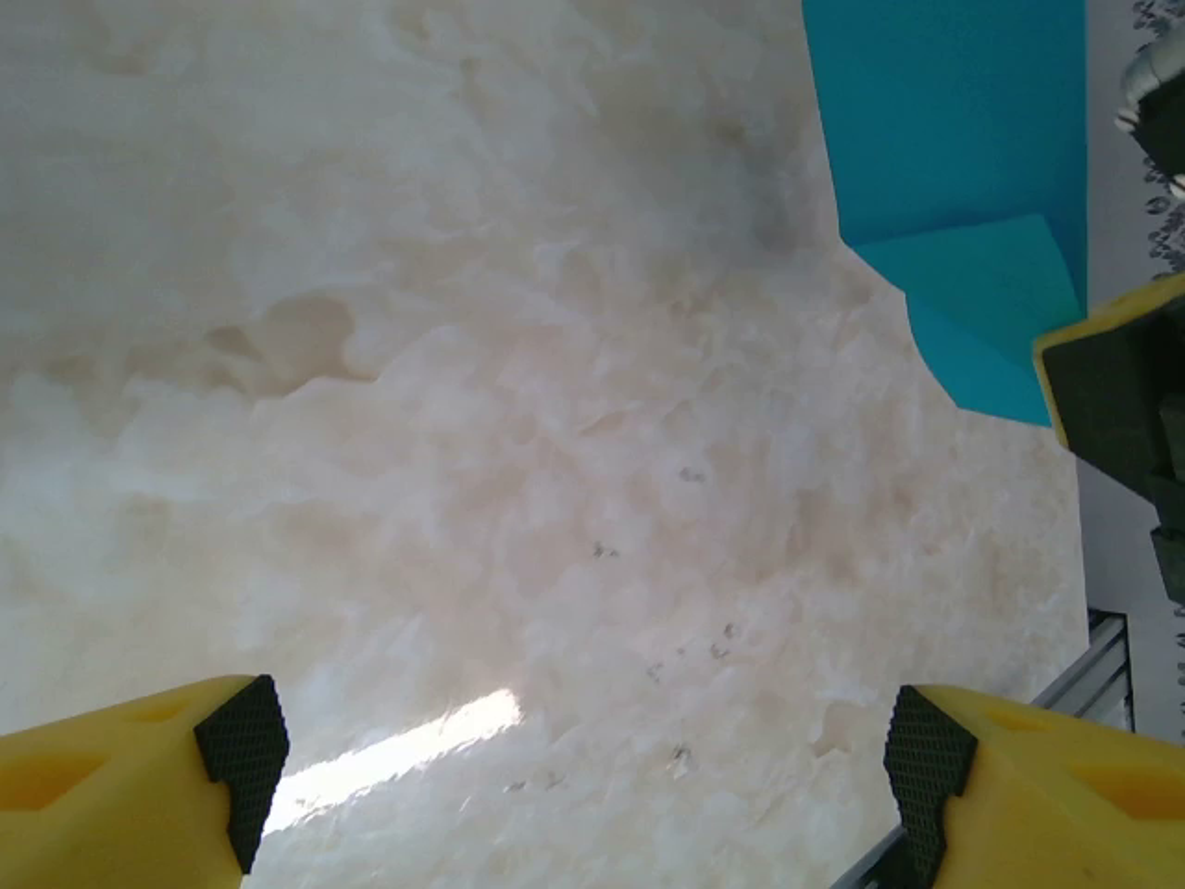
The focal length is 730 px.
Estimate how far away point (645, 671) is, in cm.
28.0
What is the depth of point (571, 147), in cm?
26.4
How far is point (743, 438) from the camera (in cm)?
31.9
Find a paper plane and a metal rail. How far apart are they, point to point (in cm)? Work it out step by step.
Paper plane: pixel (945, 150), depth ~ 23.1 cm
Metal rail: pixel (1111, 669), depth ~ 61.4 cm
Offset across the image ~ 43.9 cm
Depth offset = 61.4 - 23.1 = 38.3 cm
Distance = sqrt(offset across the image**2 + depth offset**2) = sqrt(43.9**2 + 38.3**2) = 58.3 cm
